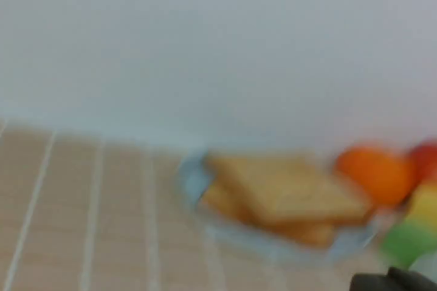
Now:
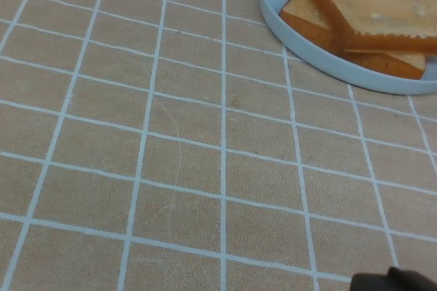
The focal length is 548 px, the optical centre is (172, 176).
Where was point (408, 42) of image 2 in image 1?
[315, 215]
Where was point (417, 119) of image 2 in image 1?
[334, 286]
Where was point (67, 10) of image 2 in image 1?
[7, 210]
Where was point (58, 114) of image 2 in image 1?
out of view
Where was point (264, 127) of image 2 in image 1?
out of view
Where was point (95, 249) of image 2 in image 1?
out of view
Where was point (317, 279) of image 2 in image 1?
out of view
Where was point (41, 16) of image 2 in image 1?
out of view
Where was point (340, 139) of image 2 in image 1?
out of view
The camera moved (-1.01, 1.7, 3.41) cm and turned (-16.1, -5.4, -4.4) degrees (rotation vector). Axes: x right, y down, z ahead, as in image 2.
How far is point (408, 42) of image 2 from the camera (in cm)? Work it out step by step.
Match in image 1: (315, 215)
Lens distortion: small
With the camera's turn undone = (315, 215) rotated by (16.1, 5.4, 4.4) degrees = (377, 72)
Shift in x = 377 - 408 = -31 px
Pixels from centre = 377 - 172 = 205 px
Depth = (focal length * move right - pixels from centre * move ahead) / shift = (548 * (-1.01) - 205 * 3.41) / (-31) = (-553.48 - 699.05) / (-31) = -1252.53 / (-31) = 40.4 cm
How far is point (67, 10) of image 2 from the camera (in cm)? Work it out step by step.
Match in image 1: (7, 210)
Lens distortion: small
With the camera's turn undone = (7, 210) rotated by (16.1, 5.4, 4.4) degrees = (63, 44)
Shift in y = 44 - 10 = 34 px
Pixels from centre = 44 - 176 = -132 px
Depth = (focal length * move down - pixels from centre * move ahead) / shift = (548 * 1.7 - (-132) * 3.41) / 34 = (931.6 - (-450.12)) / 34 = 1381.72 / 34 = 40.6 cm
